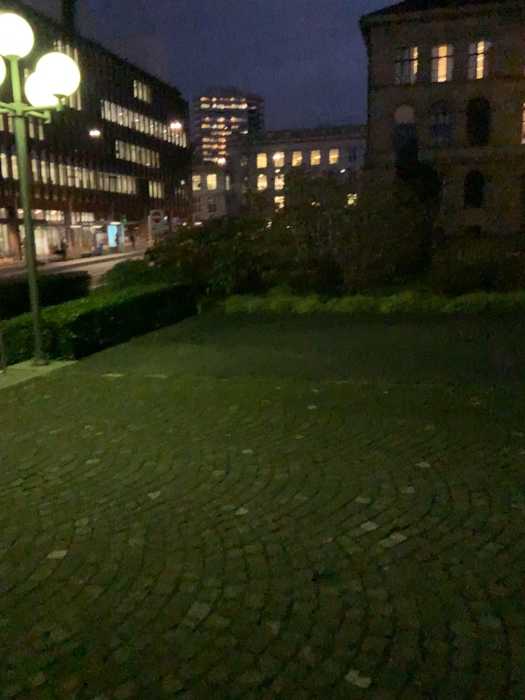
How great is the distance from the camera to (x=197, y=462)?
4066 mm

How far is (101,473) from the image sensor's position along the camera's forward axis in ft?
12.9

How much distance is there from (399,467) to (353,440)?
1.90ft

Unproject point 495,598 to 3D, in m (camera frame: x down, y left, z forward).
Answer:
(1.08, -0.98, 2.46)

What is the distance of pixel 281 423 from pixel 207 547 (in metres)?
1.91

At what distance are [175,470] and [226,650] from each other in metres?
1.82

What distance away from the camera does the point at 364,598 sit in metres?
2.49

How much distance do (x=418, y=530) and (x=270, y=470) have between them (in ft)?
3.74

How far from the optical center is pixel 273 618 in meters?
2.39

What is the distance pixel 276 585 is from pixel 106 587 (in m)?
0.77

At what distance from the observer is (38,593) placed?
2627mm

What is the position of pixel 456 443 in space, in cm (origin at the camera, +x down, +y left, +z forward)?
(73, -142, 424)

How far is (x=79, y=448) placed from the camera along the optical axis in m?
4.43

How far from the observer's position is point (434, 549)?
285 centimetres

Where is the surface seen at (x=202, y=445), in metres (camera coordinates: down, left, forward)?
(0.78, 0.44, 4.38)

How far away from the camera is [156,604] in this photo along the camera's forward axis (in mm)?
2520

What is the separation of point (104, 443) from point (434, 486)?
2476 mm

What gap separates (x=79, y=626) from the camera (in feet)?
7.84
